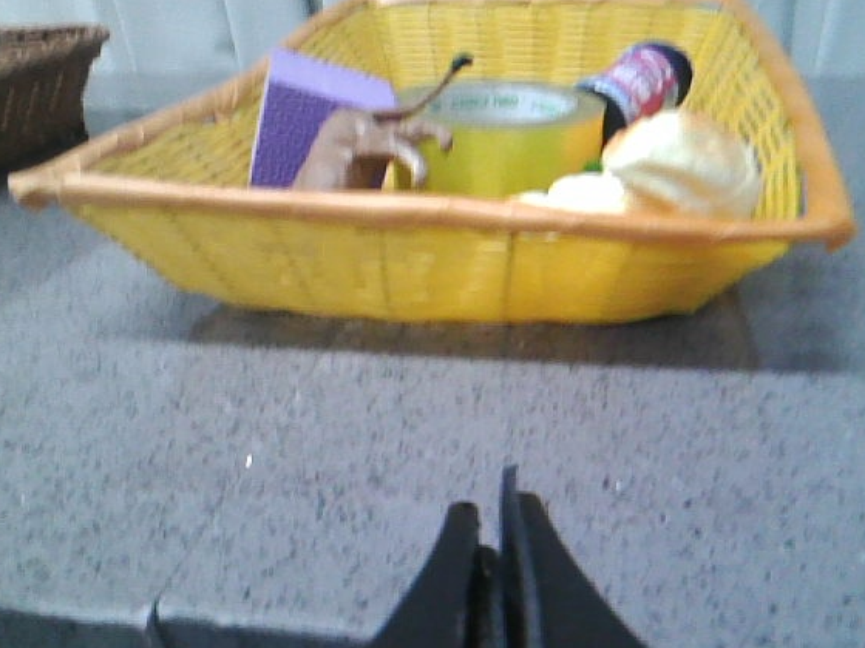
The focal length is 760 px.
Q1. Which way should I jog the tool to line it up with the yellow basket at (158, 182), left or right?
A1. Left

Q2. Left or right: where is the tape at (522, 135) relative to the jaws?
A2. Right

Q3. Given the gripper's current pointing direction, how far ahead of the fingertips is the tape at (522, 135)?
A3. Approx. 27.1 cm

Q4. The tape at (522, 135) - up or down from the tool axis in the wrist image?
A4. Up

Q5. Project the fingertip-to-yellow basket at (158, 182) vector onto the approach axis: how long is it?
A5. Approx. 16.7 cm

